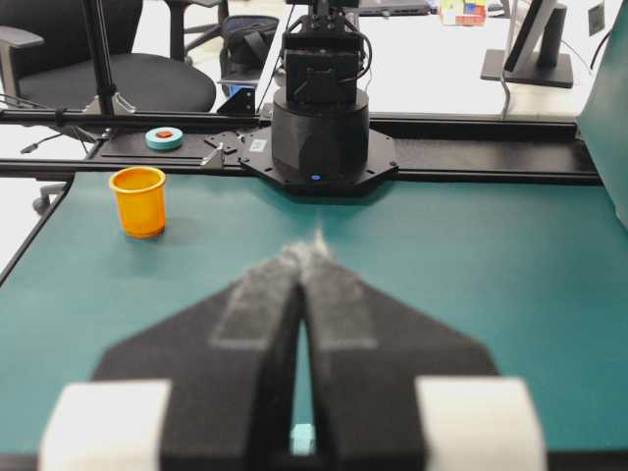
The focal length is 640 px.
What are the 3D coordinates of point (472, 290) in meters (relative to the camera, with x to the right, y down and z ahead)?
(0.163, 0.047, 0.641)

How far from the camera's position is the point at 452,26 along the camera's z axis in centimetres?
148.0

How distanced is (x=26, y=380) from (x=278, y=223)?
0.326 m

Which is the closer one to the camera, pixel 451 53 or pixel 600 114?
pixel 600 114

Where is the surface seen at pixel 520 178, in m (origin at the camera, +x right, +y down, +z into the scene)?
(0.281, -0.089, 0.852)

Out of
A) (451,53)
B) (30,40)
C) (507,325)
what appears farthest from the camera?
(30,40)

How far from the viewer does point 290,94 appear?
2.390ft

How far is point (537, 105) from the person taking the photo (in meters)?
1.046

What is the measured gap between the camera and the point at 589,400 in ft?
1.697

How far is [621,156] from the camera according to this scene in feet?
2.461

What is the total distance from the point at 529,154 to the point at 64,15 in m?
1.416

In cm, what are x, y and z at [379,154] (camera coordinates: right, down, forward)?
(9.2, -12.0, 85.1)

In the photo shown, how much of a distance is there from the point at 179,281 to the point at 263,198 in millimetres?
195

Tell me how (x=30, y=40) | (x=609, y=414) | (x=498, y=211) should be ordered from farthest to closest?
(x=30, y=40)
(x=498, y=211)
(x=609, y=414)

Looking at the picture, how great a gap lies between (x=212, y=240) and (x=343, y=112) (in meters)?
0.212

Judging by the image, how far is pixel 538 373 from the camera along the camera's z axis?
544 millimetres

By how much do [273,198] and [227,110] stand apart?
9.72 inches

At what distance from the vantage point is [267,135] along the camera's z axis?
0.896 meters

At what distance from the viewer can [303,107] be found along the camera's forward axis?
0.743m

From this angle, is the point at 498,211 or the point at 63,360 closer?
the point at 63,360

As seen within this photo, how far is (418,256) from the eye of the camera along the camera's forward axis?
2.274ft

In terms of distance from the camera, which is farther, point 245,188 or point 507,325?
point 245,188

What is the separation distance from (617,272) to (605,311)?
0.080 m
